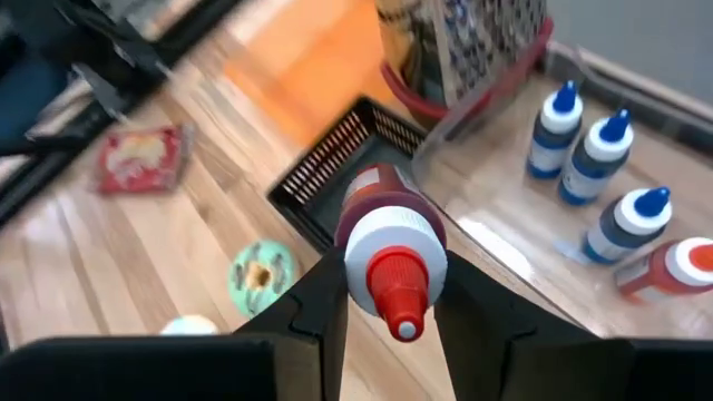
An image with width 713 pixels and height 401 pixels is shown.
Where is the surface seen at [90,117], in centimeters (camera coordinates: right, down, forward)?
(-45.3, -14.4, 60.7)

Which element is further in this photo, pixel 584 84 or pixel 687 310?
pixel 584 84

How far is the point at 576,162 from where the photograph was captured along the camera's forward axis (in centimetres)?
28.3

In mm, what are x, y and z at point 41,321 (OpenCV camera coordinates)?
(-436, 164, 495)

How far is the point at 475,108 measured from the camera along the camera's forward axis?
30.8 cm

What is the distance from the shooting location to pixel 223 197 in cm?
47.6

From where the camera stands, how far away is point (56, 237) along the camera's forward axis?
0.552 meters

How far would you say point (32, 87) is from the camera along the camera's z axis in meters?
1.227

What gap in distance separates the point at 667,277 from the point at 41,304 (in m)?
0.709

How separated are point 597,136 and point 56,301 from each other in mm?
669

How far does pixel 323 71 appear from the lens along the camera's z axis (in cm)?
50.2

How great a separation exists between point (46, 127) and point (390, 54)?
27.12 inches

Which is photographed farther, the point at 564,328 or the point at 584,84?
the point at 584,84

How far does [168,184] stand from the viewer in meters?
0.504

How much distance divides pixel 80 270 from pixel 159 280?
0.150 metres

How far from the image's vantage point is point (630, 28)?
38.6cm

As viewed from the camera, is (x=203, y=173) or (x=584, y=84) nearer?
(x=584, y=84)

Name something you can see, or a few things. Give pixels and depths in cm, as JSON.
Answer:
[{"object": "red packet", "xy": [139, 158], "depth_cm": 53.7}, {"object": "red bottle", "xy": [390, 238], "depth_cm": 9.0}]
